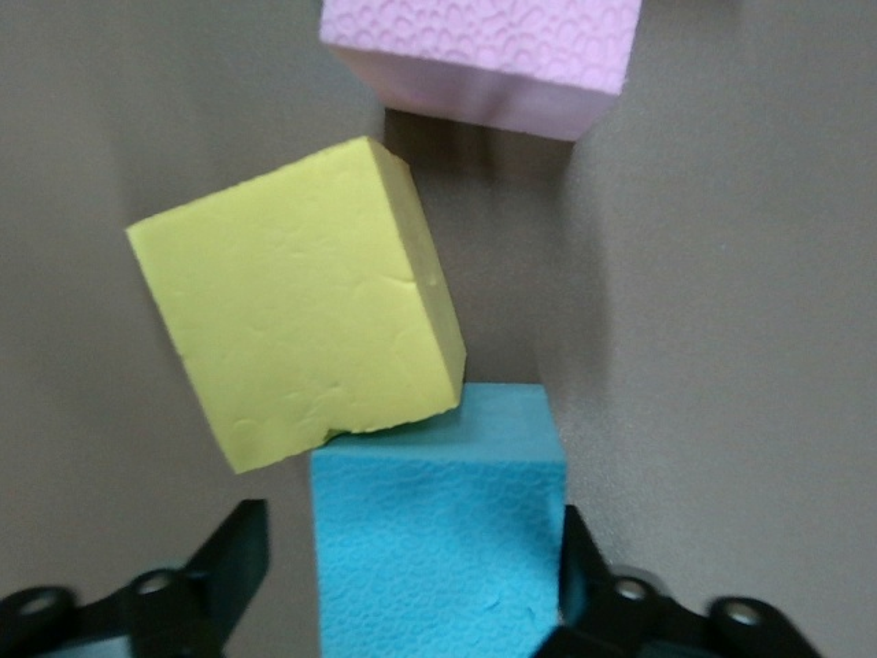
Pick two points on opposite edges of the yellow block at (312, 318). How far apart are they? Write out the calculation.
Real size ≈ 6.0 cm
Edge pixels: (258, 178), (357, 432)
Size in the image = √((357 − 258)² + (432 − 178)²) = 273 px
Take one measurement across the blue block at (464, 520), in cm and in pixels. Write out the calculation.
Real size ≈ 5.8 cm
Edge pixels: (314, 520), (562, 520)
Size in the image = 562 − 314 = 248 px
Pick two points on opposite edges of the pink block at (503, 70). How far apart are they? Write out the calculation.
Real size ≈ 5.9 cm
Edge pixels: (354, 70), (625, 70)
Size in the image = 625 − 354 = 271 px
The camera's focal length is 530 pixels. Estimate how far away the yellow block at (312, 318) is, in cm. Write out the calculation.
Distance = focal length × real size / size in the image = 530 × 6.0 / 273 = 11.6 cm
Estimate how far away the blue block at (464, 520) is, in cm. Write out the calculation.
Distance = focal length × real size / size in the image = 530 × 5.8 / 248 = 12.4 cm
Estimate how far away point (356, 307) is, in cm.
11.6
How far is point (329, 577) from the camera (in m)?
0.129
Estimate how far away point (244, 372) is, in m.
0.121
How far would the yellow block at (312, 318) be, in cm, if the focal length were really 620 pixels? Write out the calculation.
Distance = focal length × real size / size in the image = 620 × 6.0 / 273 = 13.6 cm
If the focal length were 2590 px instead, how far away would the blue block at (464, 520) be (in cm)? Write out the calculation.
Distance = focal length × real size / size in the image = 2590 × 5.8 / 248 = 60.6 cm
